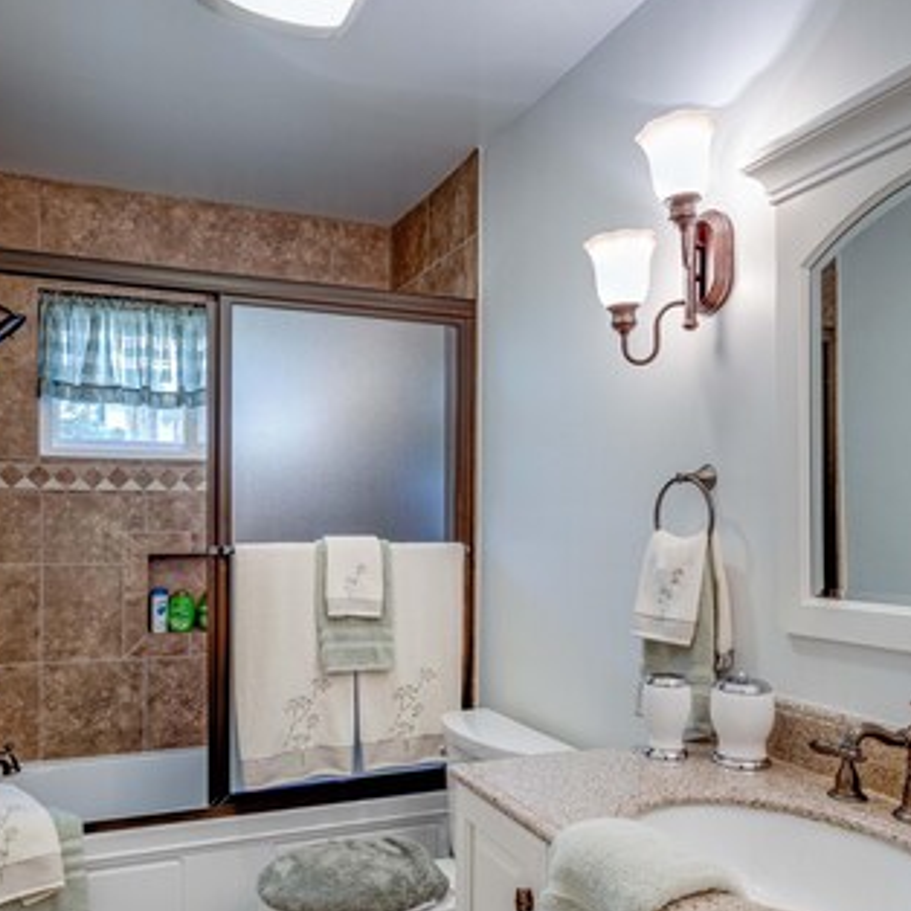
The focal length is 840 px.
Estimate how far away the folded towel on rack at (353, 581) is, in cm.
247.3
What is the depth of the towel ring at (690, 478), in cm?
176.4
